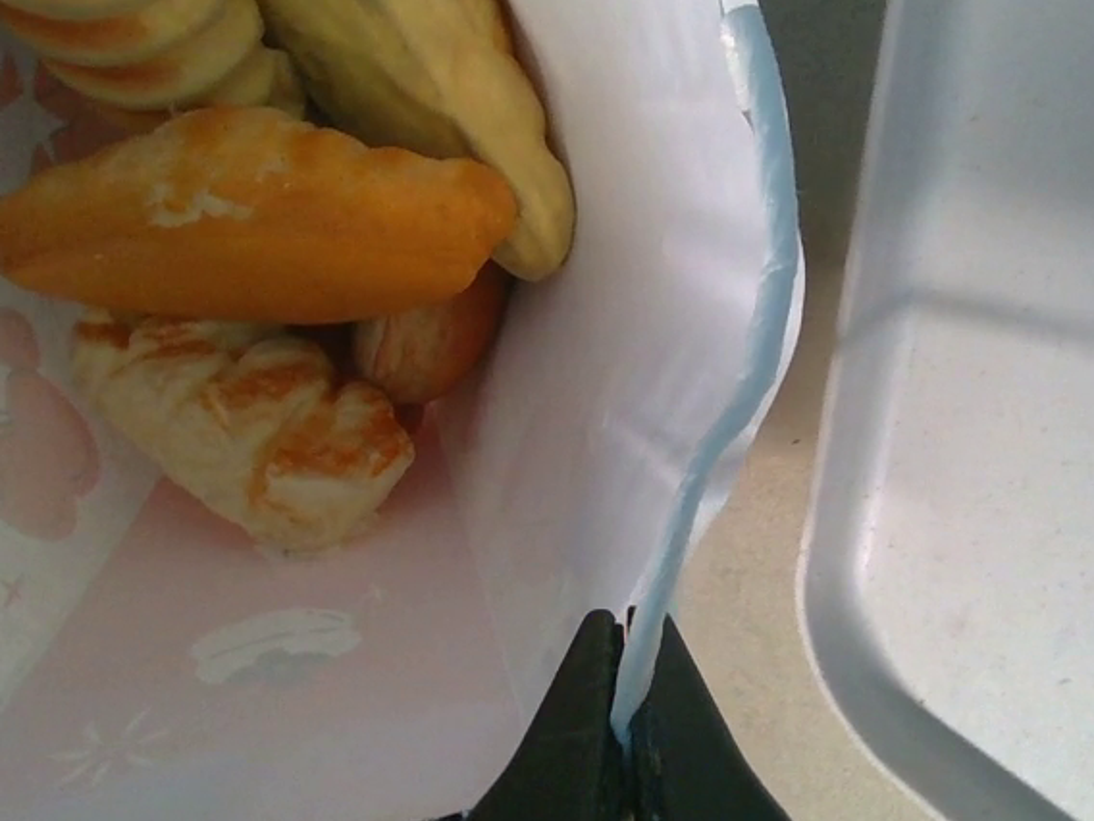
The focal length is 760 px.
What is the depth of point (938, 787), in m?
0.156
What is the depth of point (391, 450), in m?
0.183
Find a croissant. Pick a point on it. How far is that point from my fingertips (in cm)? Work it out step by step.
Where the fingertips would meet: at (628, 646), depth ≈ 9.6 cm
Croissant: at (237, 407), depth ≈ 16.9 cm
Forward = object depth − fingertip depth = 16.9 − 9.6 = 7.3 cm
Right of the fingertips ≈ -8.7 cm
Down from the fingertips ≈ -2.8 cm
Straight-line distance = √(forward² + right² + down²) = √(7.3² + (-8.7)² + (-2.8)²) = 11.7 cm
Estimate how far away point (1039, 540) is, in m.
0.134
